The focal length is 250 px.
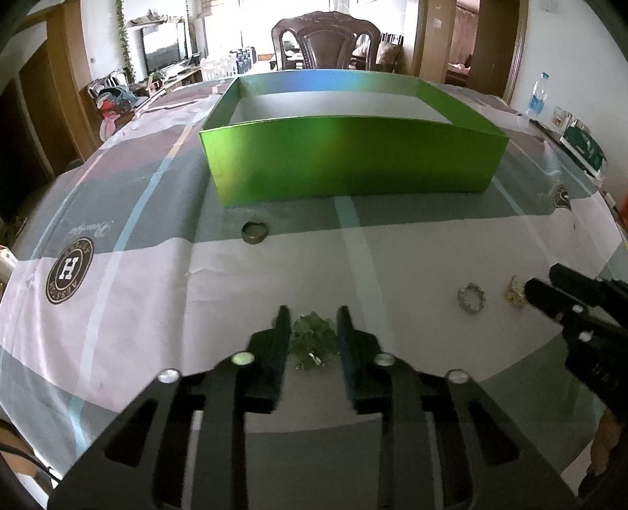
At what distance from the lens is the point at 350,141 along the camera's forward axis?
0.164 m

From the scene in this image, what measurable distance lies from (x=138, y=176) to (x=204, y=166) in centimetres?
10.4

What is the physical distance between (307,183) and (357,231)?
5.5 cm

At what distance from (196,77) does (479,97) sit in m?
4.738

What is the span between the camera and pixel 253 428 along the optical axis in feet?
0.330

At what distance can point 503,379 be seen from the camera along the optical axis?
10.8 centimetres

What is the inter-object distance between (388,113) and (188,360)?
35.6 centimetres

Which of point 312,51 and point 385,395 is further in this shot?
point 312,51

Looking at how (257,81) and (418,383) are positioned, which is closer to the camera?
(418,383)

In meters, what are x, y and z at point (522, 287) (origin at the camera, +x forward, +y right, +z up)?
(0.149, 0.173, -0.028)

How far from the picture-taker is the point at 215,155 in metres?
0.157

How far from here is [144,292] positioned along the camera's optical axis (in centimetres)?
14.6

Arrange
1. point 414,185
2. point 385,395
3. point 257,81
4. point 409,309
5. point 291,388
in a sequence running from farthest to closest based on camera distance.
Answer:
point 257,81 → point 414,185 → point 409,309 → point 291,388 → point 385,395

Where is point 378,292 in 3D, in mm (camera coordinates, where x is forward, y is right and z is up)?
(152, 41, -24)

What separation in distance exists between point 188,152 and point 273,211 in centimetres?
17.3

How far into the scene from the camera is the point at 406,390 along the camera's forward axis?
6.1cm

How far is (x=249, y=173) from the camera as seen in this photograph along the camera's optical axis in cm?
17.5

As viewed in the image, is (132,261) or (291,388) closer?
(291,388)

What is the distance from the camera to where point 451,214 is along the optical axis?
0.650 feet

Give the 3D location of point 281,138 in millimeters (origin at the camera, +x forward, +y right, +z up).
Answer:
(155, -22, 80)

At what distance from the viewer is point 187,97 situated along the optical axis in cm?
45.0

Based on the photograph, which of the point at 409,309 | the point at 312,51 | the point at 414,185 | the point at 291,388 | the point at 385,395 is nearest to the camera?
the point at 385,395

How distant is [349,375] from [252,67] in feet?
18.157
